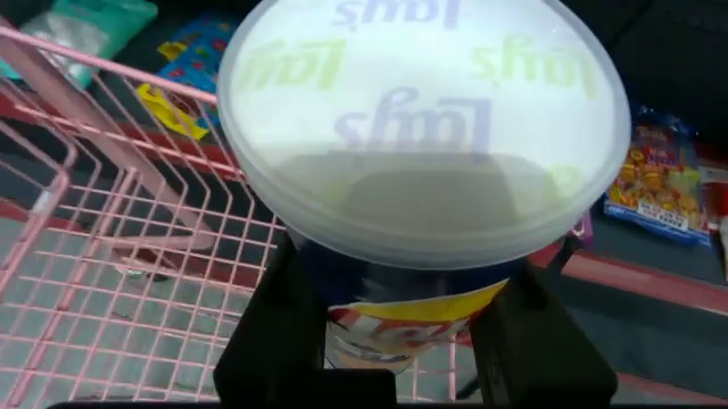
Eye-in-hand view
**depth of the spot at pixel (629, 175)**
Its depth is about 21.1 in.

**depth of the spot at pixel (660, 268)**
Its depth is about 20.2 in.

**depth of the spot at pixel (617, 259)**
Its depth is about 20.0 in.

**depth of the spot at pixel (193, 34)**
Its depth is about 21.5 in.

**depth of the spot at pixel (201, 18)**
Its depth is about 22.8 in.

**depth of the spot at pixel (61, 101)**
Its depth is about 12.3 in.

